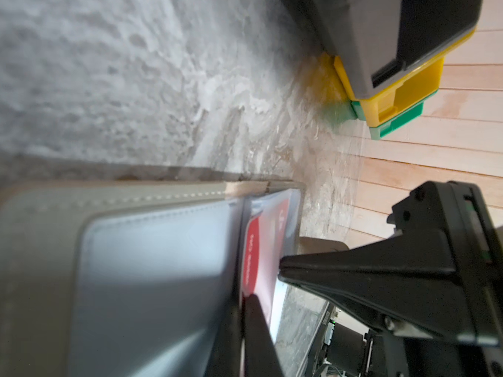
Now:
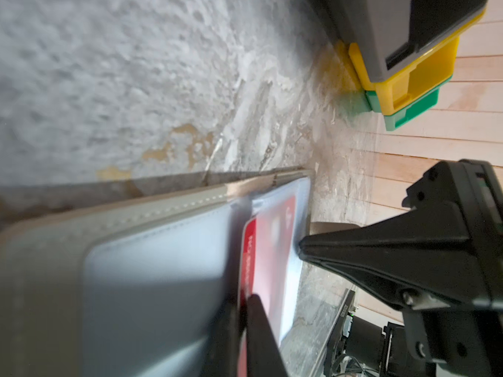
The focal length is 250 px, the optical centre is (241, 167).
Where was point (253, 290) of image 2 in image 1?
moved
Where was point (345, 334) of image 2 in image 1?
[327, 342]
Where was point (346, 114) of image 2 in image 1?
[330, 127]
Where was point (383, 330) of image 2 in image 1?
[364, 337]
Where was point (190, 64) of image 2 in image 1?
[126, 102]
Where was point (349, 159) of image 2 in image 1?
[333, 170]
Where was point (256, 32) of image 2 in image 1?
[223, 52]
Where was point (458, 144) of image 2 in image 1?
[439, 150]
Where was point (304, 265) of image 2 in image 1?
[286, 284]
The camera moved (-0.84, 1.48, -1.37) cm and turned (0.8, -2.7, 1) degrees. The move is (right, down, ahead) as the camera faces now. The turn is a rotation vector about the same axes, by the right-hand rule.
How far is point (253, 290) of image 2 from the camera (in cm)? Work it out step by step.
Same point in image 1: it moved, so can't triangulate
Depth by eye ≈ 10.6 cm
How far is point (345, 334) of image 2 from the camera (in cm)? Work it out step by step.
Same point in image 1: (327, 342)
Lens distortion: small, but non-square pixels can throw off triangulation
Depth by eye ≈ 44.1 cm
